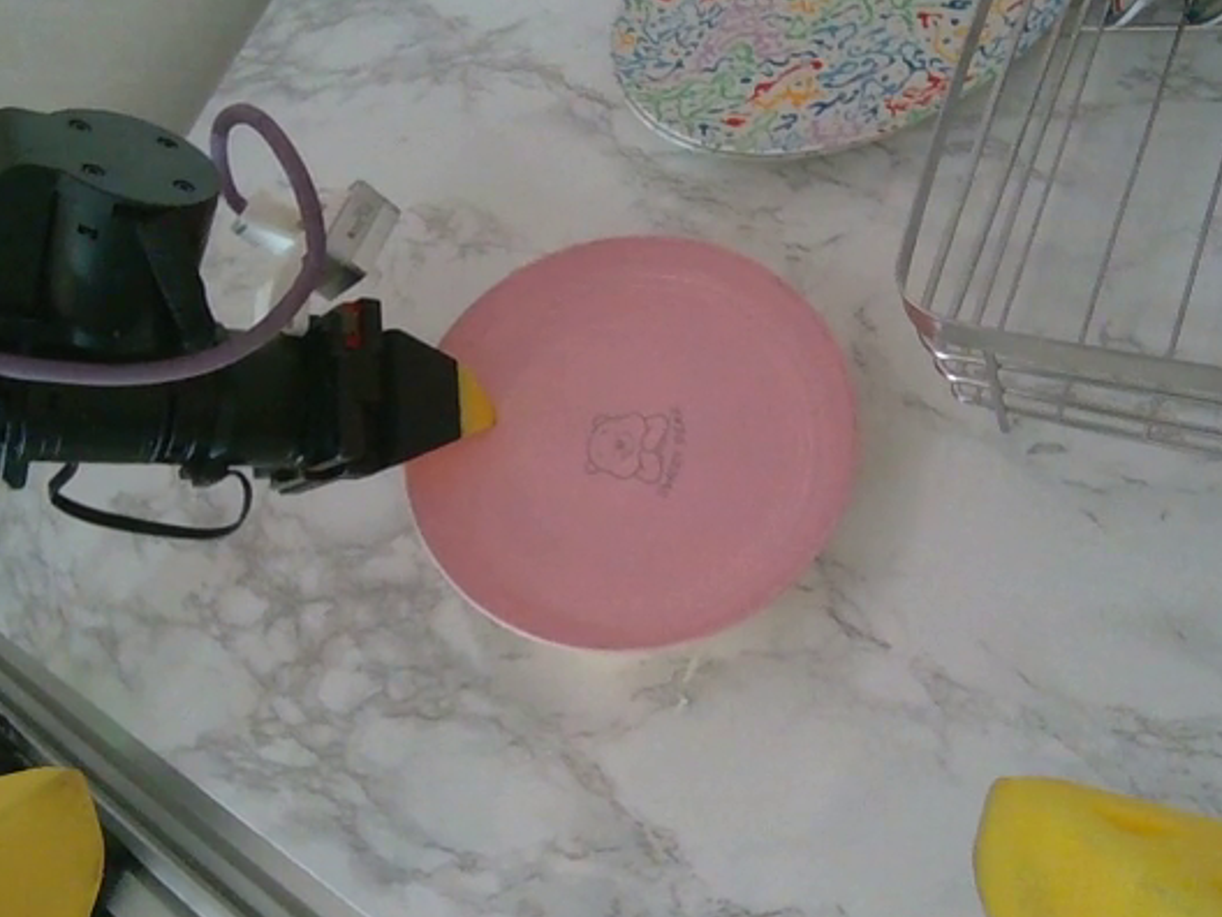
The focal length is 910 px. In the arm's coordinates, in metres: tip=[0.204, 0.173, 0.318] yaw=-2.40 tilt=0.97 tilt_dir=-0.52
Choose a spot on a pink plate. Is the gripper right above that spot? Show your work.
Pink plate: pixel (658, 482)
Where the gripper would land: (870, 905)
Offset right in the picture ≈ -0.061 m
Offset up in the picture ≈ 0.171 m
Picture right, in the arm's axes = (cos(yaw), sin(yaw)) = (cos(-2.40), sin(-2.40)) = (-0.737, -0.675)
Picture up, in the arm's axes = (-sin(yaw), cos(yaw)) = (0.675, -0.737)
Move = offset right × picture right + offset up × picture up = -0.061 × (-0.737, -0.675) + 0.171 × (0.675, -0.737) = (0.160, -0.085) m
New position = tip + move = (0.204, 0.173) + (0.160, -0.085) = (0.364, 0.088) m
Length of the move = √(0.160² + (-0.085)²) = 0.181 m
Lined up (within 0.02 m)? 0.181 ≥ 0.02, so no
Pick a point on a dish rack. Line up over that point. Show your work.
Dish rack: pixel (1084, 265)
Where the gripper would land: (870, 905)
Offset right in the picture ≈ 0.131 m
Offset up in the picture ≈ 0.254 m
Picture right, in the arm's axes = (cos(yaw), sin(yaw)) = (cos(-2.40), sin(-2.40)) = (-0.737, -0.675)
Picture up, in the arm's axes = (-sin(yaw), cos(yaw)) = (0.675, -0.737)
Move = offset right × picture right + offset up × picture up = 0.131 × (-0.737, -0.675) + 0.254 × (0.675, -0.737) = (0.075, -0.276) m
New position = tip + move = (0.204, 0.173) + (0.075, -0.276) = (0.279, -0.103) m
Length of the move = √(0.075² + (-0.276)²) = 0.286 m
Already lined up (within 0.02 m)? 0.286 ≥ 0.02, so no
